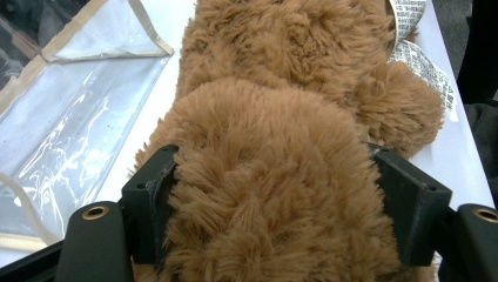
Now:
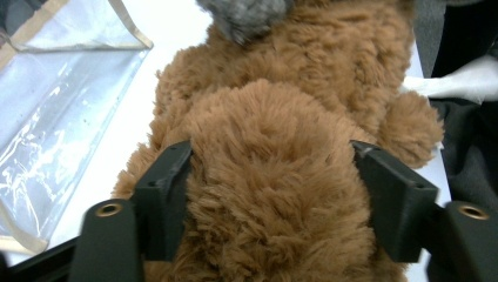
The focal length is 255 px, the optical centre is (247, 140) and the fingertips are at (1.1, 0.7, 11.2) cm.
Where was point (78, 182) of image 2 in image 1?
[100, 187]
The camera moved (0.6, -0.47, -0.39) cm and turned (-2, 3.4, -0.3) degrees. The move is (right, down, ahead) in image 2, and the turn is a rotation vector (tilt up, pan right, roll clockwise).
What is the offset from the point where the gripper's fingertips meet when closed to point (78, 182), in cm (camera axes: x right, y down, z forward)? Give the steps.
Same point in image 1: (100, 187)
Lens distortion: small
Corrected for the turn = (100, 187) rotated by (2, -3.4, 0.3) degrees = (80, 179)
Shift in y = 179 - 182 = -3 px, too small to triangulate
Depth by eye: about 22.9 cm
Right of the camera: about -15.4 cm
Down from the camera: about 3.8 cm
Offset = (right, down, depth) - fingertips = (-15.4, 3.8, 22.9) - (1.1, 0.7, 11.2) = (-16.5, 3.1, 11.7) cm
Between the fingers? no
